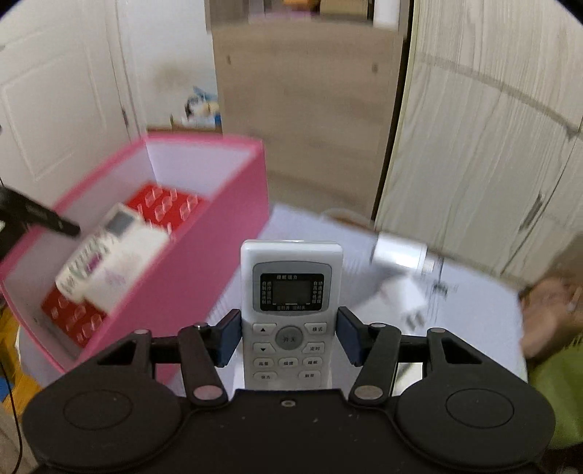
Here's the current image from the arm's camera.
Who's farther from the camera here, the point at 188,347 or the point at 199,179?
point at 199,179

how far is the point at 134,225 from the point at 491,204 in real life
I need it in metres. Just the number.
0.691

Estimate how far from the lens the point at 146,345 is. I need it in metres. Just the number.
0.077

depth of the point at 343,333
I need it in metres. Just the number.
0.115

i need the depth for the point at 134,225
I need it in metres. Just the number.
0.321

Verify: the point at 491,204 has smaller depth from the camera than the point at 227,274. Answer yes or no.
no

